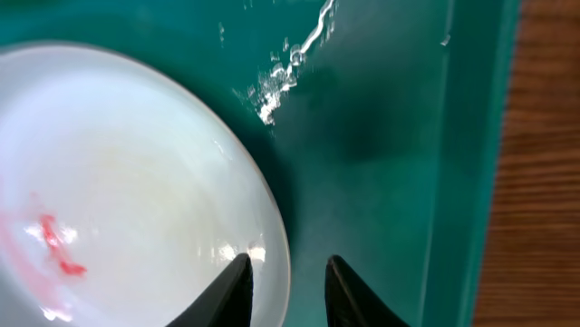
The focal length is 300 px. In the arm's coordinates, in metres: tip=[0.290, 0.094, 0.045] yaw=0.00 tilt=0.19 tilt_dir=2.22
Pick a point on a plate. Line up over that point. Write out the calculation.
Plate: pixel (119, 182)
Spot straight below the gripper: (299, 208)
Error right in the picture ≈ -0.091 m
Error up in the picture ≈ 0.010 m
Picture right, in the arm's axes = (cos(yaw), sin(yaw)) = (cos(0.00), sin(0.00)) = (1.000, 0.000)
Picture up, in the arm's axes = (-sin(yaw), cos(yaw)) = (0.000, 1.000)
Move = error right · picture right + error up · picture up = -0.091 · (1.000, 0.000) + 0.010 · (0.000, 1.000) = (-0.091, 0.010) m
Goal = tip + move = (0.290, 0.094) + (-0.091, 0.010) = (0.199, 0.104) m
Distance to move = √((-0.091)² + 0.010²) = 0.092 m
Lined up to begin with (within 0.02 m)? 0.092 ≥ 0.02, so no
